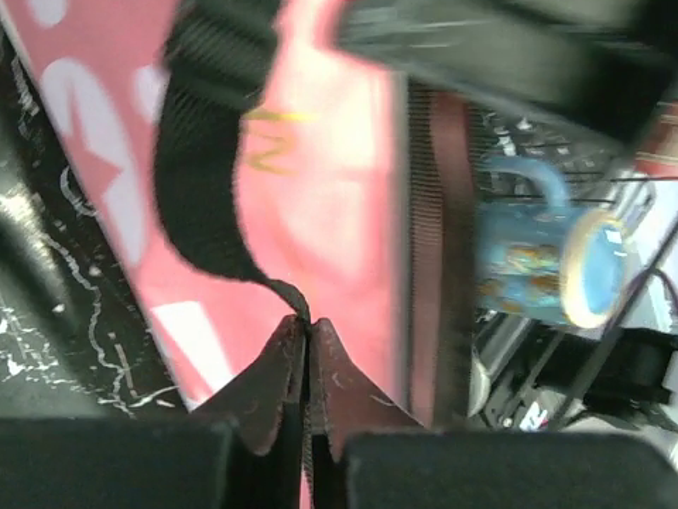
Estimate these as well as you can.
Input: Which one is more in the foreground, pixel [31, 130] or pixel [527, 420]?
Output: Pixel [31, 130]
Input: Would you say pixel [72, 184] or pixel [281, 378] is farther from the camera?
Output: Pixel [72, 184]
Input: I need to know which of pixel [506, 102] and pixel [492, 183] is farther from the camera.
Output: Pixel [492, 183]
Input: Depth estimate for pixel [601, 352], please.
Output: 523 mm
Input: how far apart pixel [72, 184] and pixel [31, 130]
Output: 33 mm
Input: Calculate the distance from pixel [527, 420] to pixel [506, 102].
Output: 517 mm
